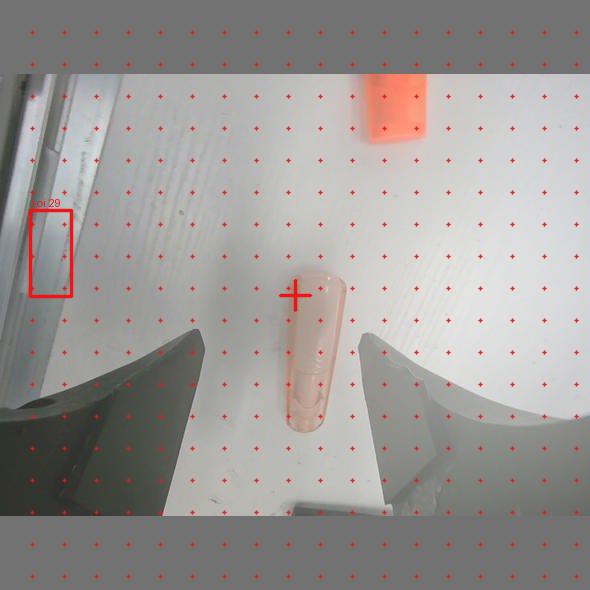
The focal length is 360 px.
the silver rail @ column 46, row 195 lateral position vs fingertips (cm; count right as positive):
-11
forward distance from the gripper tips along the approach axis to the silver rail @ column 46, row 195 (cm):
6
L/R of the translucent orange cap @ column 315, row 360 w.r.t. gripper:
right
